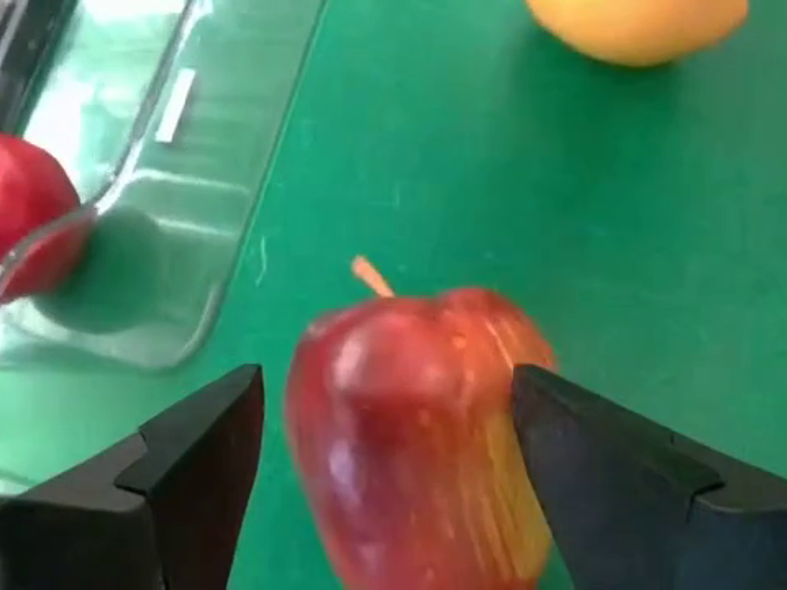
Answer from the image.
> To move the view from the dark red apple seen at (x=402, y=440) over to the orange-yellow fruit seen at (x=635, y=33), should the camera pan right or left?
right
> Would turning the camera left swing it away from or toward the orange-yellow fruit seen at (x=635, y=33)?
away from
